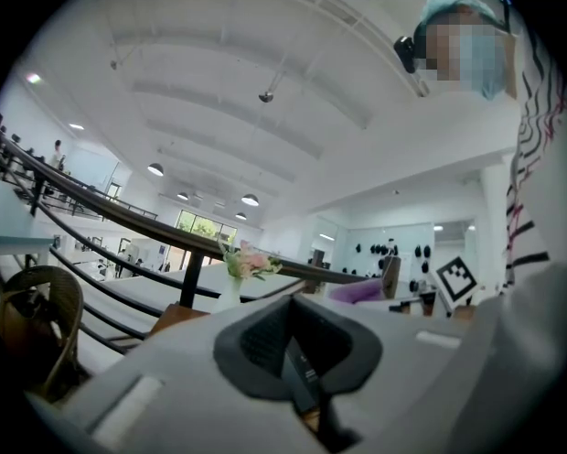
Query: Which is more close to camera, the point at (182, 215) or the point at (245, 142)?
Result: It's the point at (245, 142).
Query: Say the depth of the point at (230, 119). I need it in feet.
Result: Close to 10.4 ft.
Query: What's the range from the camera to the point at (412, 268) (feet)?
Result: Somewhere near 9.0 ft.
